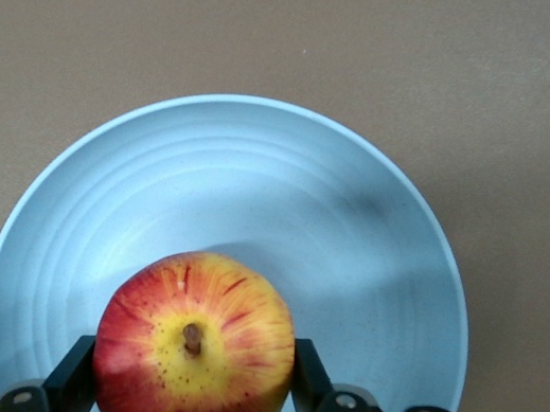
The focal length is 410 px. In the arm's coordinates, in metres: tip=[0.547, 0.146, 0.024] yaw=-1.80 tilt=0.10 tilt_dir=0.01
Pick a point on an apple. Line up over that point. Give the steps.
Apple: at (193, 352)
Where the gripper would land: (195, 369)
Gap right in the image ≈ 0.003 m
Gap up in the image ≈ 0.019 m
Image right, in the arm's axes = (cos(yaw), sin(yaw)) = (cos(-1.80), sin(-1.80)) = (-0.227, -0.974)
Image up, in the arm's axes = (-sin(yaw), cos(yaw)) = (0.974, -0.227)
Move = gap right * image right + gap up * image up = 0.003 * (-0.227, -0.974) + 0.019 * (0.974, -0.227) = (0.018, -0.007) m
Target = tip + move = (0.547, 0.146) + (0.018, -0.007) = (0.565, 0.139) m
Length of the move = sqrt(0.018^2 + (-0.007)^2) = 0.019 m
Lined up already (within 0.02 m)? 0.019 < 0.02, so yes
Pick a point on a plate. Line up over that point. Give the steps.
Plate: at (256, 180)
Where the gripper would land: (195, 369)
Gap right in the image ≈ 0.027 m
Gap up in the image ≈ 0.076 m
Image right, in the arm's axes = (cos(yaw), sin(yaw)) = (cos(-1.80), sin(-1.80)) = (-0.227, -0.974)
Image up, in the arm's axes = (-sin(yaw), cos(yaw)) = (0.974, -0.227)
Move = gap right * image right + gap up * image up = 0.027 * (-0.227, -0.974) + 0.076 * (0.974, -0.227) = (0.068, -0.044) m
Target = tip + move = (0.547, 0.146) + (0.068, -0.044) = (0.615, 0.102) m
Length of the move = sqrt(0.068^2 + (-0.044)^2) = 0.081 m
Lined up already (within 0.02 m)? 0.081 >= 0.02, so no
